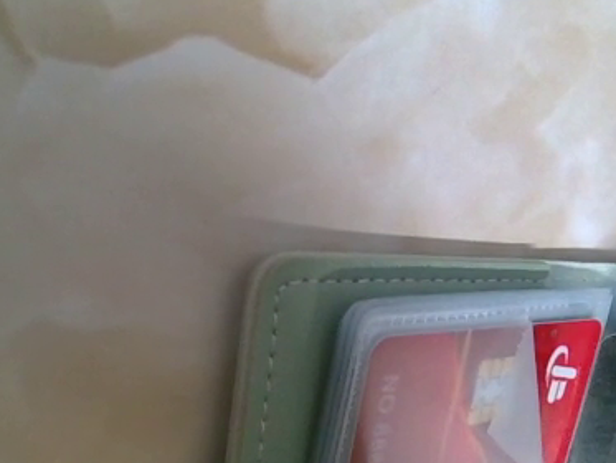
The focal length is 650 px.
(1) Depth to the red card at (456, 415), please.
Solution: From where the picture was taken, the red card at (456, 415) is about 101 millimetres away.
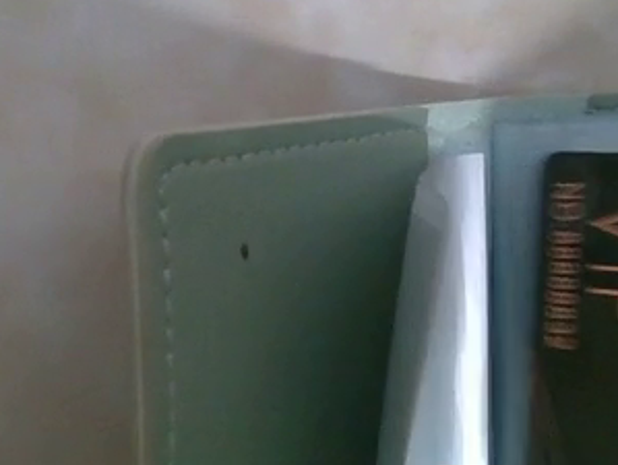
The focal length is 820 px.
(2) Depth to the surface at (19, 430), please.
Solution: From where the picture was taken, the surface at (19, 430) is about 106 millimetres away.
